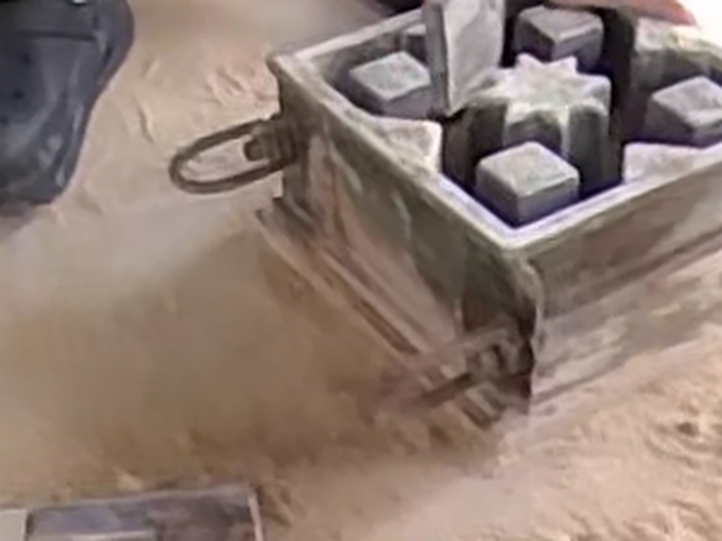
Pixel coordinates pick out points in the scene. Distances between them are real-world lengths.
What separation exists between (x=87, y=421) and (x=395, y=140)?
0.226 m

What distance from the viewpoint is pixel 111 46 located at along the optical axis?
1.025 m

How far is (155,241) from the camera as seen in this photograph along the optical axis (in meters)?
0.908

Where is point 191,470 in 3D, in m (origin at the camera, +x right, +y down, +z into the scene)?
(-0.090, 0.106, 0.750)

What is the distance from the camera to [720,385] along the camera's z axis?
0.818 metres

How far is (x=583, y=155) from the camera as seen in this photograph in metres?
0.789

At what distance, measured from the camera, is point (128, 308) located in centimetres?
83.8

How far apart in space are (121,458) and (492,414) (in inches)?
7.85

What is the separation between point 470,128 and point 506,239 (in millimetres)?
117

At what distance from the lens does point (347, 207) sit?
83.5 centimetres

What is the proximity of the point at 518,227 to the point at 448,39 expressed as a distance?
0.099 meters

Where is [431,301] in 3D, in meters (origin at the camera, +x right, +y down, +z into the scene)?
(0.039, 0.017, 0.791)

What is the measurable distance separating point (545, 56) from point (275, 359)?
238 millimetres

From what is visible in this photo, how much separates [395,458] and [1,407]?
222 mm

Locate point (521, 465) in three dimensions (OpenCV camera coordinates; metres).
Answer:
(0.084, 0.103, 0.764)

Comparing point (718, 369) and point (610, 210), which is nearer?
point (610, 210)

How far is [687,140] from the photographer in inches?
30.56

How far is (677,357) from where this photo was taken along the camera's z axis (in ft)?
2.700

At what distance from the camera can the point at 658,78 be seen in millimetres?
872
